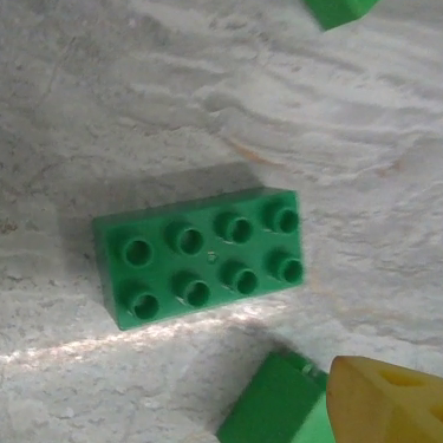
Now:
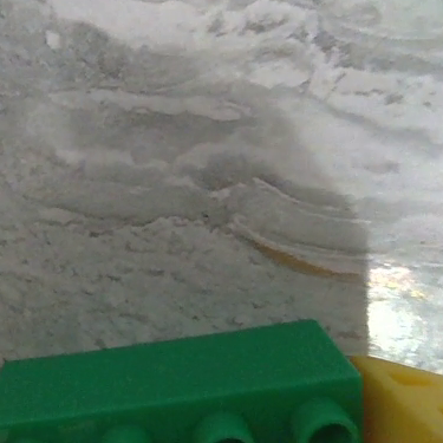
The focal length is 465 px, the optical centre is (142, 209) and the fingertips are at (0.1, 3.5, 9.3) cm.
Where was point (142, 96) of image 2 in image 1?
[176, 57]
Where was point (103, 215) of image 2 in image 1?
[153, 122]
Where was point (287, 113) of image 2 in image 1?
[247, 72]
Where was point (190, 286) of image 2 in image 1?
[198, 168]
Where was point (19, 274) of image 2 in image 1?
[103, 157]
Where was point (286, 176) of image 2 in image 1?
[247, 106]
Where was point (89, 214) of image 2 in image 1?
[145, 121]
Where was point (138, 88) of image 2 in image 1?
[174, 52]
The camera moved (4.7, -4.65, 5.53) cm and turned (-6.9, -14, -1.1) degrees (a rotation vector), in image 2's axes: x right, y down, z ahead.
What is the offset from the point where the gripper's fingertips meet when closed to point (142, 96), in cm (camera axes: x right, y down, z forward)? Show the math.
In image 1: (176, 57)
Lens distortion: small
Corrected for the turn = (176, 57) rotated by (6.9, 14, 1.1) degrees = (304, -16)
Disparity in x = 304 - 142 = 162 px
Pixels from centre = 304 - 142 = 162 px
Depth = (focal length * move right - pixels from centre * move ahead) / disparity = (465 * 4.7 - 162 * 5.53) / 162 = (2185.5 - 895.86) / 162 = 1289.64 / 162 = 8.0 cm
Right of the camera = (x - centre x) * depth / focal length = (142 - 142) * 8.0 / 465 = 0.0 cm
Down from the camera = (y - centre y) * depth / focal length = (96 - 209) * 8.0 / 465 = -1.9 cm
Offset = (right, down, depth) - fingertips = (0.0, -1.9, 8.0) - (0.1, 3.5, 9.3) = (-0.1, -5.4, -1.3) cm
Between the fingers? no
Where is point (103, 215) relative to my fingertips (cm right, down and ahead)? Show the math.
In image 1: (153, 122)
Lens distortion: small
Corrected for the turn = (153, 122) rotated by (6.9, 14, 1.1) degrees = (274, 59)
Disparity in x = 274 - 103 = 171 px
Pixels from centre = 274 - 142 = 132 px
Depth = (focal length * move right - pixels from centre * move ahead) / disparity = (465 * 4.7 - 132 * 5.53) / 171 = (2185.5 - 729.96) / 171 = 1455.54 / 171 = 8.5 cm
Right of the camera = (x - centre x) * depth / focal length = (103 - 142) * 8.5 / 465 = -0.7 cm
Down from the camera = (y - centre y) * depth / focal length = (215 - 209) * 8.5 / 465 = 0.1 cm
Offset = (right, down, depth) - fingertips = (-0.7, 0.1, 8.5) - (0.1, 3.5, 9.3) = (-0.8, -3.4, -0.8) cm
Between the fingers? no
